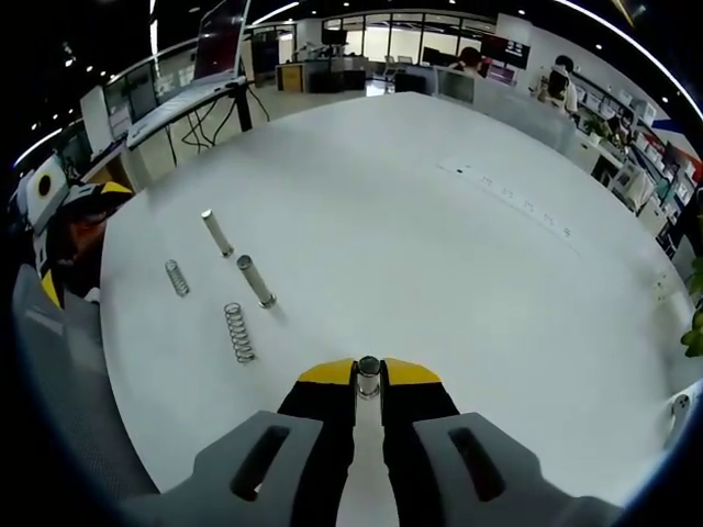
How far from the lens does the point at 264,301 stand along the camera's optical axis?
7.43 inches

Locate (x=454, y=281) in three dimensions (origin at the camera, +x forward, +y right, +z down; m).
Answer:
(0.214, 0.091, 0.022)

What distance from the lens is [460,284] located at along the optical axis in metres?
0.212

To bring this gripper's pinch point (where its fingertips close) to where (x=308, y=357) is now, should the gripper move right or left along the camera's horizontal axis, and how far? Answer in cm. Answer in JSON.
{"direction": "left", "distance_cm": 4.5}

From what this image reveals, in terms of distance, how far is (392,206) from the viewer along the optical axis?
28.3cm

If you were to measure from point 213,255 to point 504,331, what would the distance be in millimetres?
313

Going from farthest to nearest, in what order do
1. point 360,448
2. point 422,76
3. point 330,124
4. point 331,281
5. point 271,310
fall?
point 422,76 → point 330,124 → point 331,281 → point 271,310 → point 360,448

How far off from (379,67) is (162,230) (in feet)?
19.696

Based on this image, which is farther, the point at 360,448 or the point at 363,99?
the point at 363,99

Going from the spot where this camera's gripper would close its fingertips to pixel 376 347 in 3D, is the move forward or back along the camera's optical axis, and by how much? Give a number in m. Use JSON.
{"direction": "forward", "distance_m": 0.048}

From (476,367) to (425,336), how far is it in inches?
2.06

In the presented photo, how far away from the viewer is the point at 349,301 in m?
0.199

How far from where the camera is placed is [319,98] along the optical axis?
136.12 inches

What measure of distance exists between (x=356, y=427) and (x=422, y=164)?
0.377 m

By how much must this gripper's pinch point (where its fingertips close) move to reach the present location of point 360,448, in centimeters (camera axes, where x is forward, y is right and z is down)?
(-0.3, -0.4, 7.1)

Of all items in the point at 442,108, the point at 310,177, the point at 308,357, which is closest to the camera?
the point at 308,357

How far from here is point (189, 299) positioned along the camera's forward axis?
0.191 meters

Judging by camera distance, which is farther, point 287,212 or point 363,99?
point 363,99

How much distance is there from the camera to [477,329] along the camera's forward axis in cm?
18.2

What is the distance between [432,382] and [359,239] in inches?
7.14

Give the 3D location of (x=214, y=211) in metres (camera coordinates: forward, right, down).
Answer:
(0.278, -0.207, -0.067)

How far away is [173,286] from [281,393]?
0.176 meters

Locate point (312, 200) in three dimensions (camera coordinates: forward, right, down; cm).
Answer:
(28.8, -6.2, -7.5)

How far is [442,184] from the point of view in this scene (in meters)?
0.323

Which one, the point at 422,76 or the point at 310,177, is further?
the point at 422,76

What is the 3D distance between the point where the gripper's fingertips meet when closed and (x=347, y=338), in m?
0.054

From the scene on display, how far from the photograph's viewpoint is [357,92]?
12.418ft
